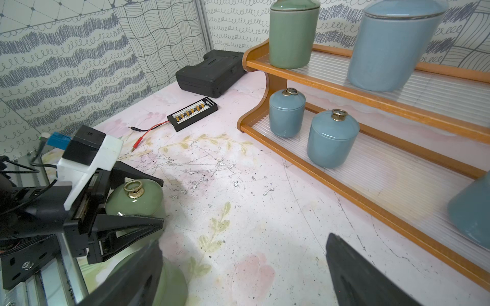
how far in front of the tool tip is the glossy sage-green canister near (293, 14), along the approach
(Unit: cm)
Roughly 25.4 cm
Figure out whether the green canister near (136, 199) lies left or right of the hand.
Left
What forward distance along the tool axis separates the fingertips from the green canister near (136, 199) in cm?
Roughly 12.9 cm
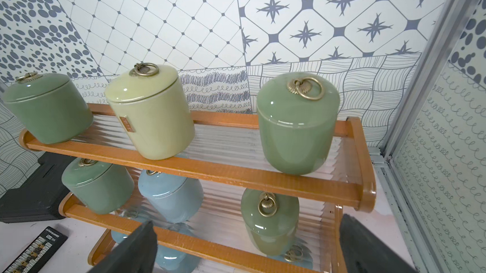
how far in front of the tool tip is the sage green tea canister near (145, 95), along the approach
(Unit: cm)
Roughly 11.9 cm
Figure out whether the sage green tea canister near (145, 95) lies left or right of the hand.
Left
What forward distance along the tool axis separates the fingertips from the glossy sage-green canister near (297, 99) in cm?
Roughly 8.6 cm
